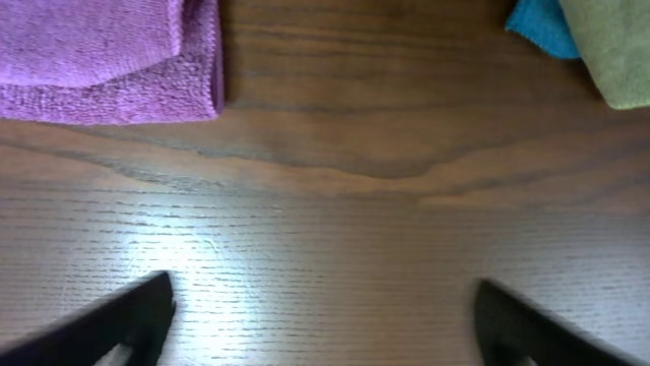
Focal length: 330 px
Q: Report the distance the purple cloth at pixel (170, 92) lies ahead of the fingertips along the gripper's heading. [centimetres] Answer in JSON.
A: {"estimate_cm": 7.7}
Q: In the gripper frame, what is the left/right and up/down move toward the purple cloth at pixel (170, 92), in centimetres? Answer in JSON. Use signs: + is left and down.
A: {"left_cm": 6.8, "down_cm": -4.7}
